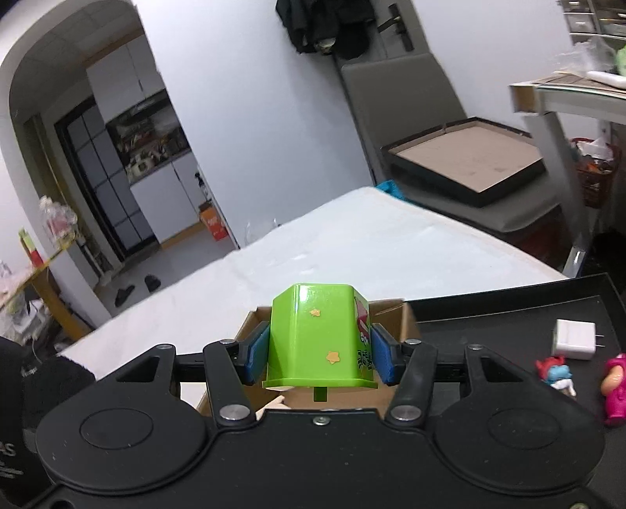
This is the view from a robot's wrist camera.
Operator: how far away is the spot at pixel [527, 50] from the camera in this shot
Use inches.
Robot: 18.2
Operator: From this vantage point, how far off is the spot at pixel [333, 330] in inches?
Robot: 4.5
Operator: How much larger is the depth of the spot at pixel [271, 70] than that of the spot at pixel [239, 271] in inches?
Robot: 26.9
Operator: What's the camera depth reading for the spot at pixel [197, 202] in inches?
Robot: 97.1
Operator: Tell me how far into the scene the spot at pixel [387, 206] sits, measured from the camera. Use inches.
Robot: 22.9
Operator: Distance from the spot at pixel [387, 206] to the spot at pixel [527, 50] in inches?
Robot: 23.5
